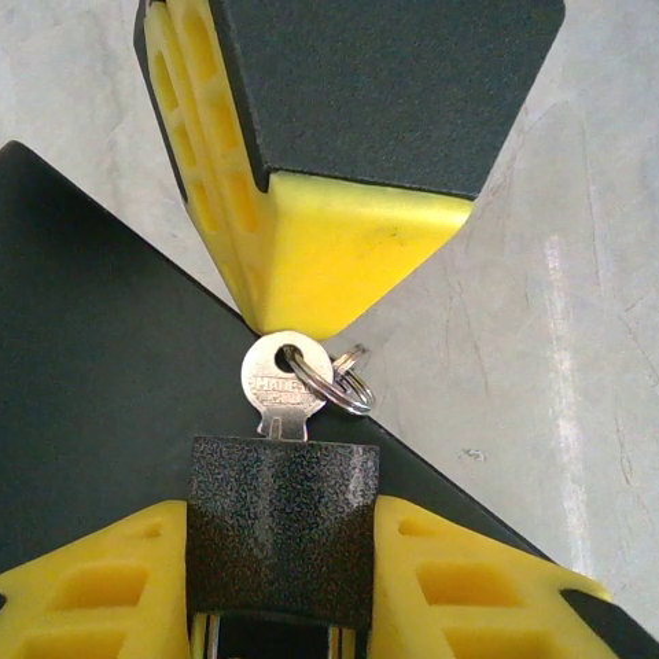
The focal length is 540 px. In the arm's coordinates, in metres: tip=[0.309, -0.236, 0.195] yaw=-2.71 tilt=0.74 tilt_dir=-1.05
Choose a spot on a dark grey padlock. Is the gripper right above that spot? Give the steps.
Dark grey padlock: at (282, 512)
Spot straight below the gripper: (280, 535)
Gap right in the image ≈ 0.001 m
Gap up in the image ≈ 0.004 m
Image right, in the arm's axes = (cos(yaw), sin(yaw)) = (cos(-2.71), sin(-2.71)) = (-0.908, -0.418)
Image up, in the arm's axes = (-sin(yaw), cos(yaw)) = (0.418, -0.908)
Move = gap right * image right + gap up * image up = 0.001 * (-0.908, -0.418) + 0.004 * (0.418, -0.908) = (0.001, -0.004) m
Target = tip + move = (0.309, -0.236) + (0.001, -0.004) = (0.310, -0.240) m
Length of the move = sqrt(0.001^2 + (-0.004)^2) = 0.004 m
Lined up (within 0.02 m)? 0.004 < 0.02, so yes
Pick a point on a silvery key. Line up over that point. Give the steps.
Silvery key: at (282, 380)
Spot straight below the gripper: (280, 535)
Gap right in the image ≈ 0.001 m
Gap up in the image ≈ 0.026 m
Image right, in the arm's axes = (cos(yaw), sin(yaw)) = (cos(-2.71), sin(-2.71)) = (-0.908, -0.418)
Image up, in the arm's axes = (-sin(yaw), cos(yaw)) = (0.418, -0.908)
Move = gap right * image right + gap up * image up = 0.001 * (-0.908, -0.418) + 0.026 * (0.418, -0.908) = (0.010, -0.024) m
Target = tip + move = (0.309, -0.236) + (0.010, -0.024) = (0.319, -0.260) m
Length of the move = sqrt(0.010^2 + (-0.024)^2) = 0.026 m
Lined up already (within 0.02 m)? 0.026 >= 0.02, so no
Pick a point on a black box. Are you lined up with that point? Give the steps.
Black box: at (25, 398)
Spot straight below the gripper: (280, 535)
Gap right in the image ≈ -0.049 m
Gap up in the image ≈ 0.025 m
Image right, in the arm's axes = (cos(yaw), sin(yaw)) = (cos(-2.71), sin(-2.71)) = (-0.908, -0.418)
Image up, in the arm's axes = (-sin(yaw), cos(yaw)) = (0.418, -0.908)
Move = gap right * image right + gap up * image up = -0.049 * (-0.908, -0.418) + 0.025 * (0.418, -0.908) = (0.055, -0.002) m
Target = tip + move = (0.309, -0.236) + (0.055, -0.002) = (0.364, -0.238) m
Length of the move = sqrt(0.055^2 + (-0.002)^2) = 0.055 m
Lined up (within 0.02 m)? 0.055 >= 0.02, so no
